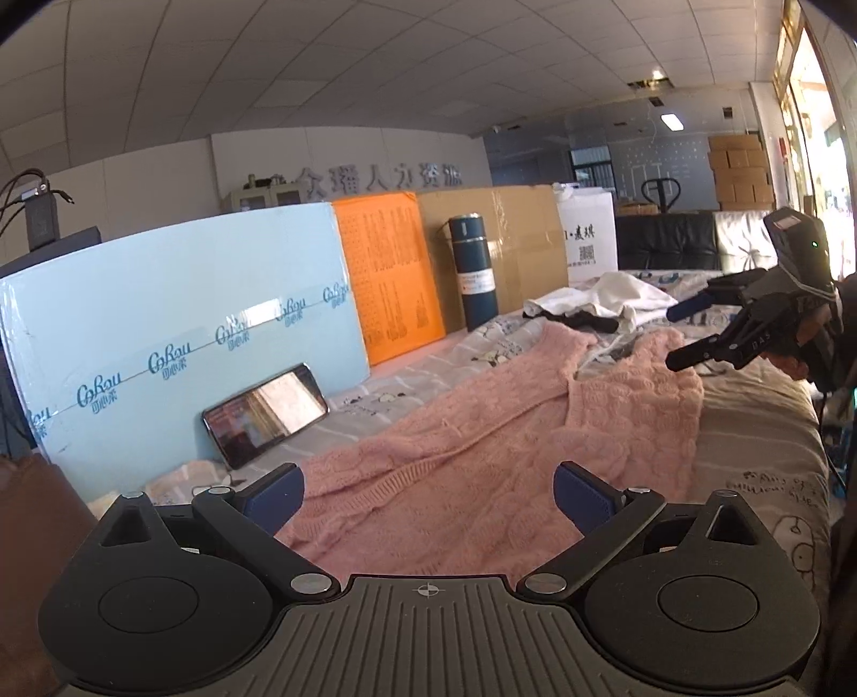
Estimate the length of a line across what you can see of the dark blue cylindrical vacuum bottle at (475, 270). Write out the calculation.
Physical span ≈ 6.3 cm
Edge pixels: (457, 274), (491, 268)
Span in the image = √((491 − 457)² + (274 − 268)²) = 35 px
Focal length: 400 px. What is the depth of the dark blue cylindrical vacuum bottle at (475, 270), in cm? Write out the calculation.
Depth = focal length × physical span / span in the image = 400 × 6.3 / 35 = 72.0 cm
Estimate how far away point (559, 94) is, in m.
4.06
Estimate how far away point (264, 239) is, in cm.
45.0
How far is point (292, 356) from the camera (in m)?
0.49
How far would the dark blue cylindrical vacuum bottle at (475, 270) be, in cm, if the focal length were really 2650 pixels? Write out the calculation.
Depth = focal length × physical span / span in the image = 2650 × 6.3 / 35 = 477.0 cm
